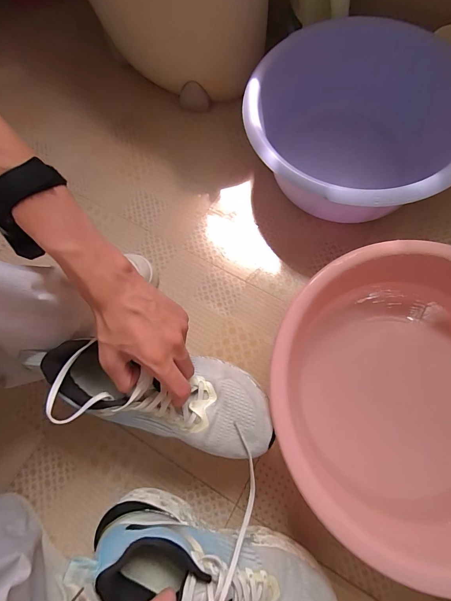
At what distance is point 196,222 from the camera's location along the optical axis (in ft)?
1.909

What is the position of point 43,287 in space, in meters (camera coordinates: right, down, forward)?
(-0.178, -0.016, 0.327)

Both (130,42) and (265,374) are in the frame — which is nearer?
(265,374)

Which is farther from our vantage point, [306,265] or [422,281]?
[306,265]

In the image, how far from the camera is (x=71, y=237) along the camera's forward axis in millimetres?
296

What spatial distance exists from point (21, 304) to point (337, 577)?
50.2cm

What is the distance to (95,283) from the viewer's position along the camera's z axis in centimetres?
30.6

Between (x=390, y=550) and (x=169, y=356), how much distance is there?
11.55 inches

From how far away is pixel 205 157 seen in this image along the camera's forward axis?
63.3cm

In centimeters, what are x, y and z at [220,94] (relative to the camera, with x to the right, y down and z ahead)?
(-0.6, -44.5, 62.5)

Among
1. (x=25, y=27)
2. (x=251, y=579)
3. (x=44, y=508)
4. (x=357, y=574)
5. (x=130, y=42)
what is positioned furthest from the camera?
(x=25, y=27)

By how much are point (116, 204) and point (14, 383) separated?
0.351 m

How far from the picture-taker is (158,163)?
2.083ft

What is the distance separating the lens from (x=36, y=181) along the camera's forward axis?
0.285 m

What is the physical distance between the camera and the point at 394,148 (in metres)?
0.582

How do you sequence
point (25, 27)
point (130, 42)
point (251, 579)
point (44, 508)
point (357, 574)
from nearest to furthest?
point (251, 579), point (357, 574), point (44, 508), point (130, 42), point (25, 27)

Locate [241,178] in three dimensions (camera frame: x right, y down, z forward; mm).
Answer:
(37, -248, 592)

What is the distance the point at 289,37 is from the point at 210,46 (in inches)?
5.71

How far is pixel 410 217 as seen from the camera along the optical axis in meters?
0.519

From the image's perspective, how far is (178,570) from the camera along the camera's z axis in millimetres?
376

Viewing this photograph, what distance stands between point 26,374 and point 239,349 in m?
0.293

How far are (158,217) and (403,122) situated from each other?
525mm
